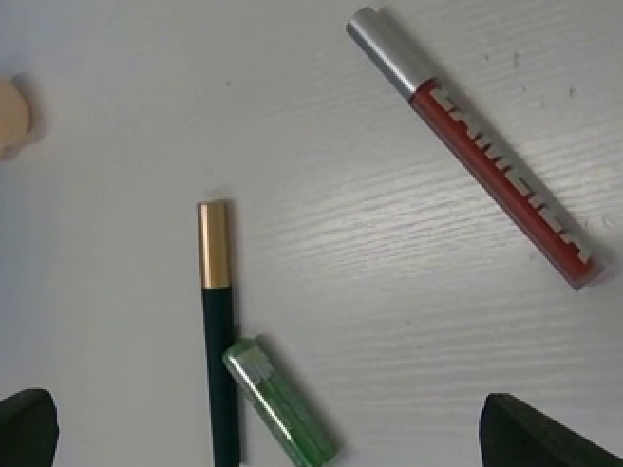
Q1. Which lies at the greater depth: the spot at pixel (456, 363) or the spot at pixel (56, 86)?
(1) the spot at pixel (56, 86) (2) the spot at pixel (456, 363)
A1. (1)

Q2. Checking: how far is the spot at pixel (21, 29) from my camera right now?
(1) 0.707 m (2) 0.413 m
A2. (2)

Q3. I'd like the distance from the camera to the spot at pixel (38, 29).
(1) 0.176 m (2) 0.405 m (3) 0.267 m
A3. (2)

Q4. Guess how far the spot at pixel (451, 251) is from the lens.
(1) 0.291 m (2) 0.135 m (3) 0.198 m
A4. (1)

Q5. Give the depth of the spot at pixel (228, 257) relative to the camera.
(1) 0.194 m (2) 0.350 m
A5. (2)

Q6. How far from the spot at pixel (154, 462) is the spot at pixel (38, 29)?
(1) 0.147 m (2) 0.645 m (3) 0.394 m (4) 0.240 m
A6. (4)

